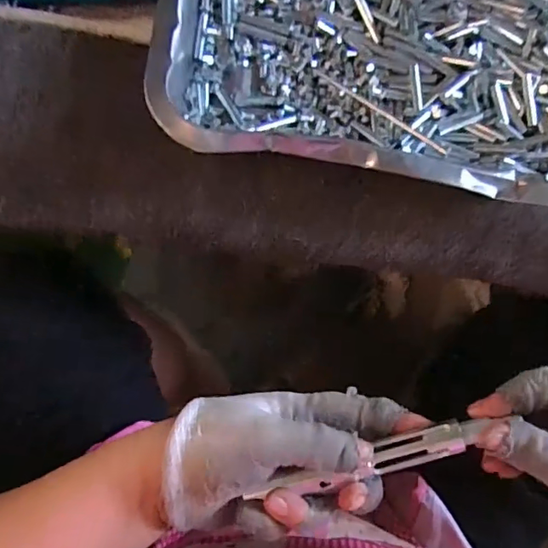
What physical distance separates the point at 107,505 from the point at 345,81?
26.4 cm

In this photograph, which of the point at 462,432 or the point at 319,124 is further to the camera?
the point at 319,124

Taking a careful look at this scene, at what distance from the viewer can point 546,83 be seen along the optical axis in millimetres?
298

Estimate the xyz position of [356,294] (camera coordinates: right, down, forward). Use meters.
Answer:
(0.143, 0.039, 0.884)

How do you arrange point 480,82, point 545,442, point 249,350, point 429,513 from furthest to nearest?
point 249,350 > point 429,513 > point 480,82 > point 545,442

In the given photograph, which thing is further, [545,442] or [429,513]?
[429,513]

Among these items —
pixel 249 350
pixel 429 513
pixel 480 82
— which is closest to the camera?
pixel 480 82

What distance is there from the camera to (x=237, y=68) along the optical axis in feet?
1.030

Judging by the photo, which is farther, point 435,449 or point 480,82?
point 480,82

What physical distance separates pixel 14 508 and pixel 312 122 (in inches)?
10.28

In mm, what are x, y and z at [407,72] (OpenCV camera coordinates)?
(77, -112, 309)

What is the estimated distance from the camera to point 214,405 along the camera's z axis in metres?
0.263

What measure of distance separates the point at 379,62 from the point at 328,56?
0.030 meters

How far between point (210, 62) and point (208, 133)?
2.06 inches

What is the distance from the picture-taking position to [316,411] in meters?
0.277

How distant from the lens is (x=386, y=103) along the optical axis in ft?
1.011

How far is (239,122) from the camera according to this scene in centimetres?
29.9

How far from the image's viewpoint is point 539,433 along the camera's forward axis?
0.783 feet

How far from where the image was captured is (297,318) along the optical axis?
0.902 meters

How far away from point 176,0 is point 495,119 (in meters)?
0.183

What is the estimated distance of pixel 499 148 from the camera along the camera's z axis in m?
0.300

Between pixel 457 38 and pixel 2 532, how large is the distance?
1.179 ft

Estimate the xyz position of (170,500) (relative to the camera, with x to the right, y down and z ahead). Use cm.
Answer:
(-5.1, 11.3, 25.3)
